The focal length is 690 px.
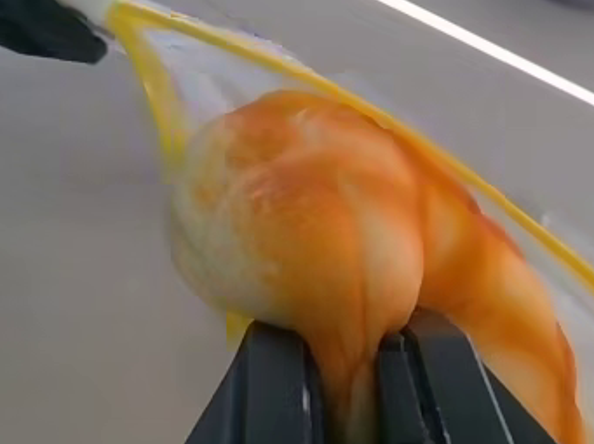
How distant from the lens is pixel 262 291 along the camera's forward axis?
7.6 cm

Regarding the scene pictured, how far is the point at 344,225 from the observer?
0.075 metres

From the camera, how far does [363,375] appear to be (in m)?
0.073

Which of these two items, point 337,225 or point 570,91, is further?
point 570,91

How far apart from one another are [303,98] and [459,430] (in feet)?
0.167

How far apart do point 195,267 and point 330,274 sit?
0.020 metres

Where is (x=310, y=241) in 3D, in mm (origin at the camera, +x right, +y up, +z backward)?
(2, -2, -74)

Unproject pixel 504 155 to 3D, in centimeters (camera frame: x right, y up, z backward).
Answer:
(9.3, 2.9, -31.1)

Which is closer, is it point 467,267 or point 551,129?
point 467,267

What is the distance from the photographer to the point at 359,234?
7.5 centimetres

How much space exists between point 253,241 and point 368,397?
2.1 centimetres

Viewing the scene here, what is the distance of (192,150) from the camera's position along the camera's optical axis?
90 millimetres

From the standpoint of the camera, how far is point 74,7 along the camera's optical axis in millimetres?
132

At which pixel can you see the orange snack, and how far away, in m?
[324, 225], 0.075 m

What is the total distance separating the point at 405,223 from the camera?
0.265 ft

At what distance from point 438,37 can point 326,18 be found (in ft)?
0.215

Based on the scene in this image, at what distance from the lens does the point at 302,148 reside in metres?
0.085

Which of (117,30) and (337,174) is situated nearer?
(337,174)
